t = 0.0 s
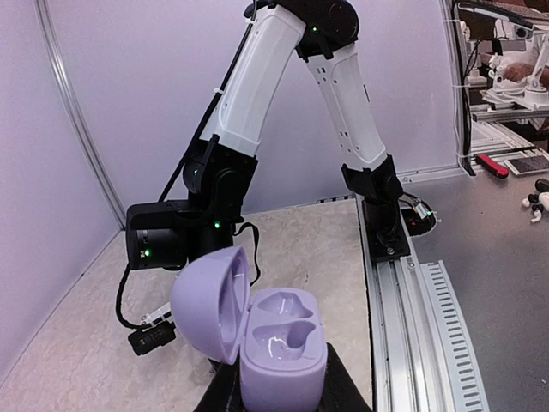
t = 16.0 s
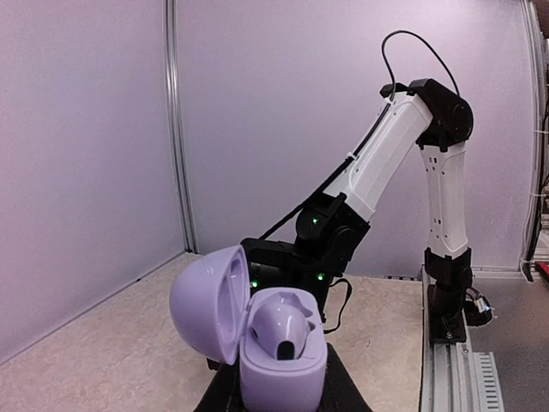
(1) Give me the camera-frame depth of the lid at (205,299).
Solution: 0.064 metres
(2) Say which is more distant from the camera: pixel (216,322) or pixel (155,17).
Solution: pixel (155,17)
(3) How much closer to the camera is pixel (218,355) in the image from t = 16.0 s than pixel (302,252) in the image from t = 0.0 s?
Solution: 0.501 metres
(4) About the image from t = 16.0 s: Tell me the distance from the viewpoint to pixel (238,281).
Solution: 0.085 metres
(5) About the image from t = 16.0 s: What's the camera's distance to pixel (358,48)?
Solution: 0.651 metres
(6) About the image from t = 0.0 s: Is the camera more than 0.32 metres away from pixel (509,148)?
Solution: yep
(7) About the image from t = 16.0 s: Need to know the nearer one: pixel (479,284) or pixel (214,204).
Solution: pixel (479,284)
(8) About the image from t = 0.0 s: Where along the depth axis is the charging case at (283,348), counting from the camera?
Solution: 0.074 metres
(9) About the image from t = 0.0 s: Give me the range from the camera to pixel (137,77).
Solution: 0.686 metres
